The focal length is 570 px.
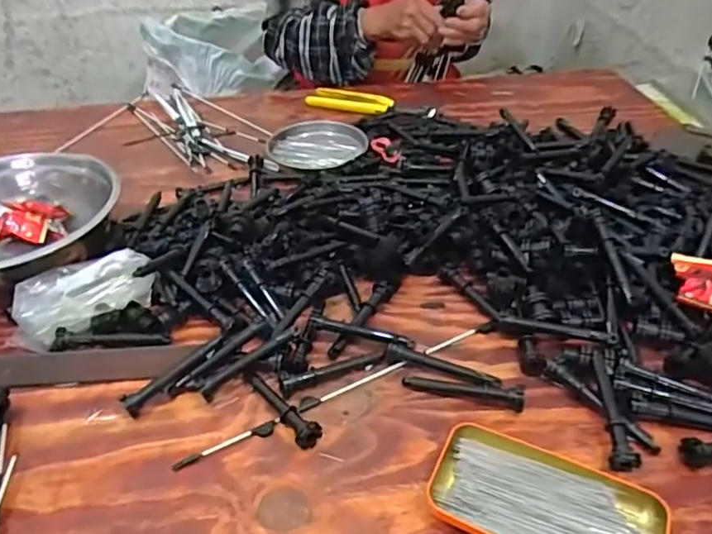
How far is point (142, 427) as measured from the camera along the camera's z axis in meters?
0.45

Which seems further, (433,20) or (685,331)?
(433,20)

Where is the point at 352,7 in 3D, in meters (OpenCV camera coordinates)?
(-0.007, -0.509, 1.128)

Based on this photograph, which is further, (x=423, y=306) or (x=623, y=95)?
(x=623, y=95)

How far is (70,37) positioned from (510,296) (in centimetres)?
175.8

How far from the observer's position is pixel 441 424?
44.8cm

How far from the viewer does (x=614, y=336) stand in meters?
0.50

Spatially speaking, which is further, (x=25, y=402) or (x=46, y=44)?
(x=46, y=44)

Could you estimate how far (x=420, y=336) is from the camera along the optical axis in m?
0.53

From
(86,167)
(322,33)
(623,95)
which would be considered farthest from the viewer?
(322,33)

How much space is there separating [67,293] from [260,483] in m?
0.27

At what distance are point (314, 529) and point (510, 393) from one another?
0.591 ft

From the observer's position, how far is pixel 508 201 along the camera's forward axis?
24.91 inches

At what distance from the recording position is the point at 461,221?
0.60 metres

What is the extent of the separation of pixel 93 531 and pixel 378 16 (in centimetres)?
102.4

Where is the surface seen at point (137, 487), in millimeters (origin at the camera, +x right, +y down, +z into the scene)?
(-158, 160, 412)

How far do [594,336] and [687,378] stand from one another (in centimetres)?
8.3

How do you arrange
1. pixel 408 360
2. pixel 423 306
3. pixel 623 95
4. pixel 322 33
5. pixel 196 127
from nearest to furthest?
pixel 408 360 → pixel 423 306 → pixel 196 127 → pixel 623 95 → pixel 322 33

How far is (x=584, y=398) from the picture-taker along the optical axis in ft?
1.52

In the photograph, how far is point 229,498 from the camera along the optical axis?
403 mm

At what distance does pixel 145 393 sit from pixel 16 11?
175.3 cm

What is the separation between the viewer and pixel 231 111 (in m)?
0.95

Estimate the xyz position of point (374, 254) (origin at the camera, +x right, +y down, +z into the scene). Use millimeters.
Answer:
(18, -13, 571)
